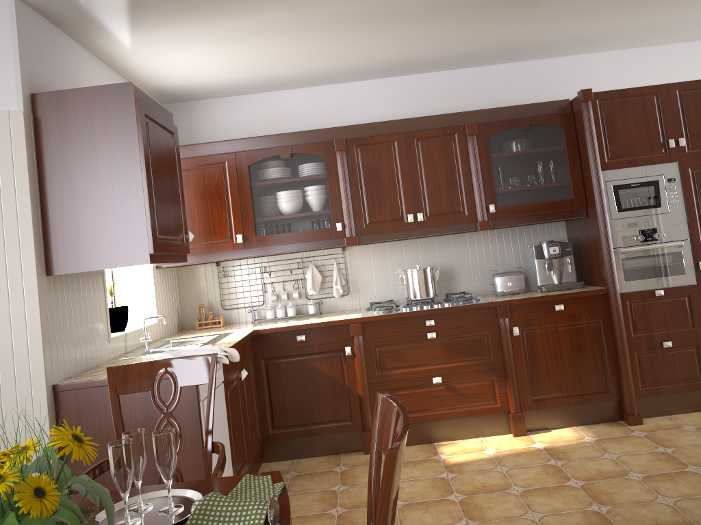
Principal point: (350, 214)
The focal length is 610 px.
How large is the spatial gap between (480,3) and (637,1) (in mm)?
992

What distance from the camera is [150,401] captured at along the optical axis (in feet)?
8.06

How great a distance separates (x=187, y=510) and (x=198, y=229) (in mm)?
2878

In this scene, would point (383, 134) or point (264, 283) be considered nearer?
point (383, 134)

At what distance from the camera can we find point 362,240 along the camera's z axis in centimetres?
388

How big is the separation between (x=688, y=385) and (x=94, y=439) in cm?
331

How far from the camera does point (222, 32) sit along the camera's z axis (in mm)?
3203

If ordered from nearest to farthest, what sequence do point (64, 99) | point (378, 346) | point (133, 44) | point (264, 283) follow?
point (64, 99), point (133, 44), point (378, 346), point (264, 283)

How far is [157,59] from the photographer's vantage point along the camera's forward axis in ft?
11.4

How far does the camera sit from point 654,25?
3.94 m

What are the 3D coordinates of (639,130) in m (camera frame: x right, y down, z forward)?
(1.80, -0.52, 3.77)

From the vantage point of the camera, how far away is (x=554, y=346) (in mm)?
3683

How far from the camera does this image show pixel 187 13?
9.57ft

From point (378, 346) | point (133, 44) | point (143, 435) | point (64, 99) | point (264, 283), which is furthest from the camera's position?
point (264, 283)

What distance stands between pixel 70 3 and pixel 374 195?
2015mm

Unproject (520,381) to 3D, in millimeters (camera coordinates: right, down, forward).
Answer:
(1033, 1019, 3673)

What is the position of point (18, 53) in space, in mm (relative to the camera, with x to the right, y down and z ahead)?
(-1381, -669, 2520)

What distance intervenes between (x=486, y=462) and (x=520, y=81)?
261cm

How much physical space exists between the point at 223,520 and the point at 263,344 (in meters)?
2.73

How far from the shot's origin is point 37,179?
2539mm

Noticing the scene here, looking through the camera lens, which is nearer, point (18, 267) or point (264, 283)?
point (18, 267)

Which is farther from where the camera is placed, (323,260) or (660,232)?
(323,260)

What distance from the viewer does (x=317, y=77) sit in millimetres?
4193
